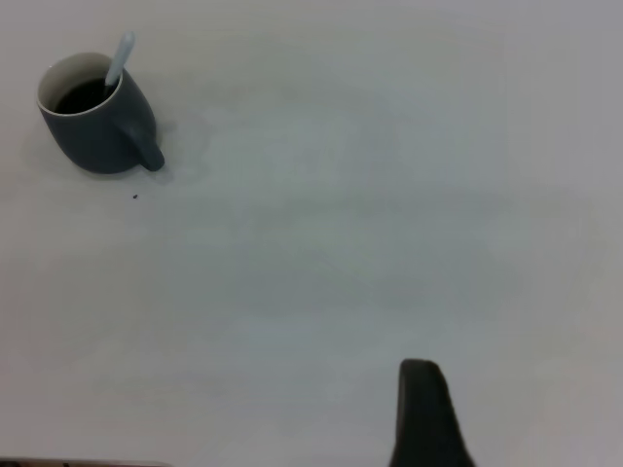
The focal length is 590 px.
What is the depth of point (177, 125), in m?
0.628
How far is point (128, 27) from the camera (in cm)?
70.7
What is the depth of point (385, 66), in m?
0.651
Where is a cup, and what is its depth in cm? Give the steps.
Position in the image: (98, 136)
Endpoints: (56, 141), (144, 97)
Apparent span = sqrt((144 - 56)^2 + (141 - 97)^2) = 98 px
Physical span ≈ 9.3 cm
Distance from the camera = focal length * physical span / apparent span = 590 * 9.3 / 98 = 56.0 cm
